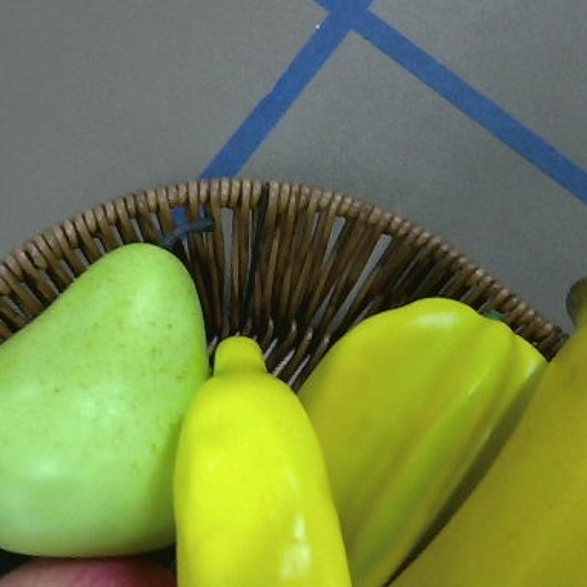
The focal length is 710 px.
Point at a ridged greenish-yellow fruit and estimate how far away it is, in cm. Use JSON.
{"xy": [415, 403], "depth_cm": 18.3}
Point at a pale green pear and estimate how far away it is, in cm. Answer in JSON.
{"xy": [69, 417], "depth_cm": 17.1}
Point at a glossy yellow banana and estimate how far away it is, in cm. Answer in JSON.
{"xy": [263, 526], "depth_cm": 14.0}
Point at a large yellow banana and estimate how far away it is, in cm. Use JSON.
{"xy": [553, 497], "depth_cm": 14.9}
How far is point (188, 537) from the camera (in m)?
0.148
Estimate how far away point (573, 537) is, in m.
0.144
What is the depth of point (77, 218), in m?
0.212
